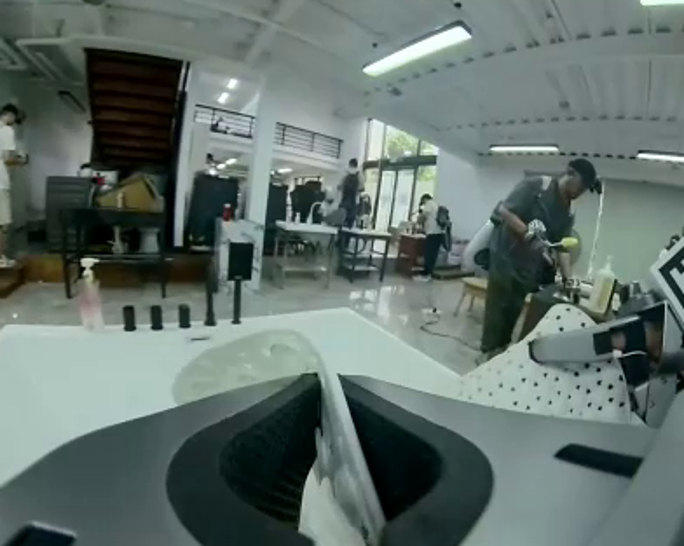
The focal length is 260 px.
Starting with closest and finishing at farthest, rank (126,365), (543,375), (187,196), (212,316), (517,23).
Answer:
(543,375) → (126,365) → (212,316) → (517,23) → (187,196)

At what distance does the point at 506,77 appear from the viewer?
2.388 meters

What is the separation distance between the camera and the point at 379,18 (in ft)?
6.009

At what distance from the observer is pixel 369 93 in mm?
3580

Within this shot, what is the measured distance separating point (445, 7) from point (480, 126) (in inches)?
118.60

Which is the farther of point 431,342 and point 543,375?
point 431,342

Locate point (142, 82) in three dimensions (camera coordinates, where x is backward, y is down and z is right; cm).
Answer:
(-250.7, -257.3, -274.3)

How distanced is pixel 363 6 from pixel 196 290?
3.379 metres

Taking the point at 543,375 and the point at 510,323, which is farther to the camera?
the point at 510,323

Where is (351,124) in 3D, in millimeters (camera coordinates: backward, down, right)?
(-5104, -3135, 242)

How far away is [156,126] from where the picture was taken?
10.690 feet

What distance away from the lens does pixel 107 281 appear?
2346mm

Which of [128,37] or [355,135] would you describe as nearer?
[128,37]

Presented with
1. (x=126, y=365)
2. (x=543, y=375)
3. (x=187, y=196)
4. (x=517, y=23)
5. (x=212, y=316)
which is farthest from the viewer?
(x=187, y=196)

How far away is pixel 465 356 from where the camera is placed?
2.275 metres

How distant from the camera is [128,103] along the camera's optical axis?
2653mm

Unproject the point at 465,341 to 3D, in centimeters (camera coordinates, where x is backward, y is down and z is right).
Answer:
(-258.0, 70.2, 124.0)

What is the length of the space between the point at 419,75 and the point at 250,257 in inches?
123.50

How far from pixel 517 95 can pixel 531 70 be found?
0.655 meters

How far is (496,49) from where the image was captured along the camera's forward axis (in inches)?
76.82

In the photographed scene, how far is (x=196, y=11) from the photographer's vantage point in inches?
65.91

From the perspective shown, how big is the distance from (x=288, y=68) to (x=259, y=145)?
116.7cm

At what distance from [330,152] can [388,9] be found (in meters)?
3.710
